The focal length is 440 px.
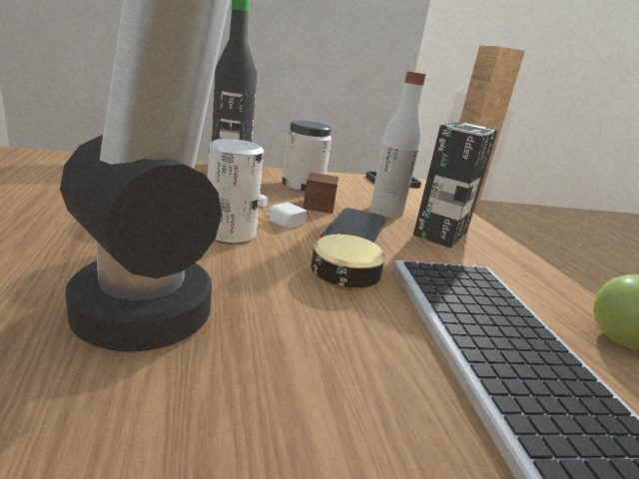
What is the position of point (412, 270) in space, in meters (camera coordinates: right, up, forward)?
(0.112, -0.038, 0.520)

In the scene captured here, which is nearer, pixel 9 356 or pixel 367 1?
pixel 9 356

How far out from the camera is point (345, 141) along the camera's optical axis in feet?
3.77

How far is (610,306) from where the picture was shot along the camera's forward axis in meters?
0.45

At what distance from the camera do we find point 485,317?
444 millimetres

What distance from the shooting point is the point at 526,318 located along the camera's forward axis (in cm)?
45.4

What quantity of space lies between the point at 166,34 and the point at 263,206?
0.41 m

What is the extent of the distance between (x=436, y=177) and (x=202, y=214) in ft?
1.30

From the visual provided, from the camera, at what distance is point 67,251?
1.572 ft

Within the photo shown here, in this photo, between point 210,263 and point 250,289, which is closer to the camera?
point 250,289

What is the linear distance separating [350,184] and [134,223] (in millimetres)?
630

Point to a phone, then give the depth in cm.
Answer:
(356,225), 66.0 cm

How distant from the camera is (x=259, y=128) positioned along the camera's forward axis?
1083mm

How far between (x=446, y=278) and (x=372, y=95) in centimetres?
73.0

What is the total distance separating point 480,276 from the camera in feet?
1.75

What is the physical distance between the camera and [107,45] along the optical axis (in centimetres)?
93.7

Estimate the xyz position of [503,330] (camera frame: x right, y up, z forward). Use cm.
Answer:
(18.0, -8.9, 42.6)

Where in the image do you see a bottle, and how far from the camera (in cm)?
(235, 82), 76.8 cm

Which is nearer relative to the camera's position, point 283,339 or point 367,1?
point 283,339

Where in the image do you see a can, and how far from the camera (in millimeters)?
[347,261], 477 millimeters
